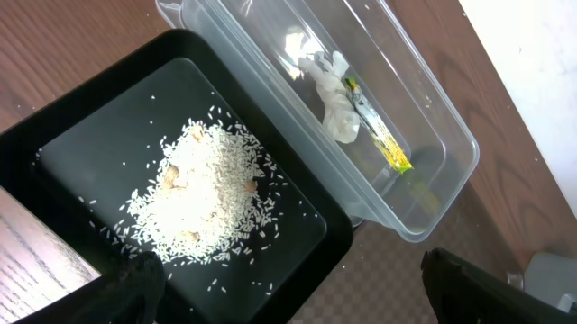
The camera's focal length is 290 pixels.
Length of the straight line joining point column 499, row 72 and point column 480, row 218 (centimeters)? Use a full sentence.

The straight-line distance between point column 499, row 72 and point column 480, row 218 is 24.5 cm.

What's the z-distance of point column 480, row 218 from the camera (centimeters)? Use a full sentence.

Along the camera's viewing axis, point column 480, row 218 is 44.5 cm out.

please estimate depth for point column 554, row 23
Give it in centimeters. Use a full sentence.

From the viewpoint of this photo, point column 554, row 23 is 39.1 cm away.

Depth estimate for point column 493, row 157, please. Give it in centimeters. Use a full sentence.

In camera coordinates, point column 493, row 157 has a depth of 46.7 cm.

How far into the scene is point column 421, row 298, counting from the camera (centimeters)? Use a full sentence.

The distance between the lens and point column 421, row 298 is 39.0 cm.

